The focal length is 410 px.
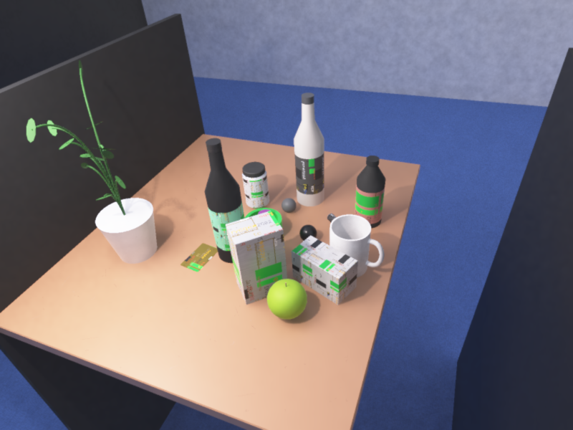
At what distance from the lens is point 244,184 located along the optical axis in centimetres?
109.0

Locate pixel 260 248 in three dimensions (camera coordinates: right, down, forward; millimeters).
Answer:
(-50, 64, 790)

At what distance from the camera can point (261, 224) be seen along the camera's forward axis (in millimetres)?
799

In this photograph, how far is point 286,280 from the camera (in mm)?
819

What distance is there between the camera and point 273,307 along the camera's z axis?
31.37 inches

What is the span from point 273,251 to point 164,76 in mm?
744

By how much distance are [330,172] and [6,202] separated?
82.8 cm

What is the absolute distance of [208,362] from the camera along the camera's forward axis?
2.508 ft

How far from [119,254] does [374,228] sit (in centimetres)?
62.5

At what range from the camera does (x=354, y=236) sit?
93.7 cm

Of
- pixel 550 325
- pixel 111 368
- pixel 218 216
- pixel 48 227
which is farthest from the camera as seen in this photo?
pixel 48 227

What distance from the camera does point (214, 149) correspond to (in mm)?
805

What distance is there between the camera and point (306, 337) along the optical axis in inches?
31.29

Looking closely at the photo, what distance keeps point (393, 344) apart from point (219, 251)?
3.919ft

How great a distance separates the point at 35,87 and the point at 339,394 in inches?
34.09

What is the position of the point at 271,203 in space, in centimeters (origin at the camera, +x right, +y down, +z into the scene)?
(-4.3, -3.1, 114.3)

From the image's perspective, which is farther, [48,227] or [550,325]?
[48,227]

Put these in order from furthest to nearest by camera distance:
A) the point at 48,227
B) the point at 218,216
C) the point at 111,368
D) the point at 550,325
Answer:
the point at 48,227, the point at 218,216, the point at 111,368, the point at 550,325

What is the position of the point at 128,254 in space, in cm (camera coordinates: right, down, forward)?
(-36.9, 9.1, 95.8)

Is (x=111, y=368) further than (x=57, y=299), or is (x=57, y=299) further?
(x=57, y=299)

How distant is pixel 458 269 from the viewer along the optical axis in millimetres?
2170

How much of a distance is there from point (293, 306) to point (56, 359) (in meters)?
0.694

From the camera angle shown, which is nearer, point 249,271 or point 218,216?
point 249,271
